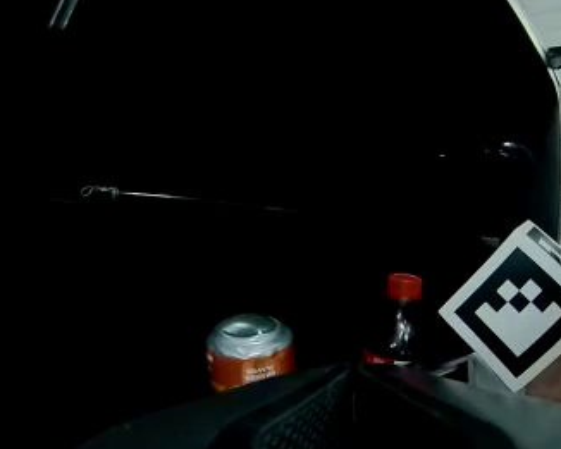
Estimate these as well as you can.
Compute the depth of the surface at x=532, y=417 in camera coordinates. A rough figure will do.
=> 0.04 meters
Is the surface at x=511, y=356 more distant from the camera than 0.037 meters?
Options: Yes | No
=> Yes
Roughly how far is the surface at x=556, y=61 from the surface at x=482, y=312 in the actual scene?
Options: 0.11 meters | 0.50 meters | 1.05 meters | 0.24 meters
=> 0.24 meters
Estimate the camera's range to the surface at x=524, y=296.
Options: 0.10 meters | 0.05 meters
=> 0.10 meters
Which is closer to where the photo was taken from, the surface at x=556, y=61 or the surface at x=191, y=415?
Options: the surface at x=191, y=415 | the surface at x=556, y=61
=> the surface at x=191, y=415
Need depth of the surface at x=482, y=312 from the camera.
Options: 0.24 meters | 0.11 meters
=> 0.11 meters
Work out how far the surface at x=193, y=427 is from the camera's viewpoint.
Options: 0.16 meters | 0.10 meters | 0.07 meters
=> 0.07 meters
